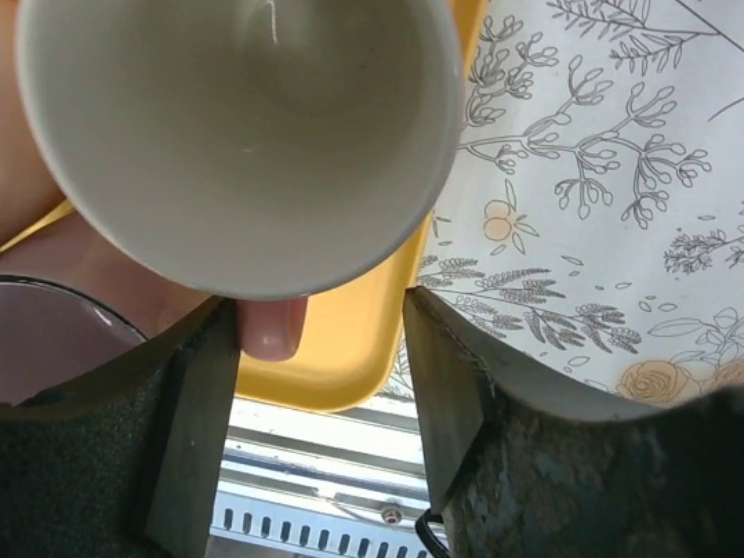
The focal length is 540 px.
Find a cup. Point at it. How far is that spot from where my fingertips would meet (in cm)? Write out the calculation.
Where the fingertips would meet: at (323, 300), depth ≈ 14.9 cm
Cup: at (240, 64), depth ≈ 17.4 cm
Forward = object depth − fingertip depth = 17.4 − 14.9 = 2.5 cm
Right of the fingertips ≈ -2.7 cm
Down from the fingertips ≈ -7.3 cm
Total distance = √(forward² + right² + down²) = √(2.5² + (-2.7)² + (-7.3)²) = 8.2 cm
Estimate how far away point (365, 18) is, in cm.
17.0
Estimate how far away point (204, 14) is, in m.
0.15
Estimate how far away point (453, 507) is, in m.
0.09
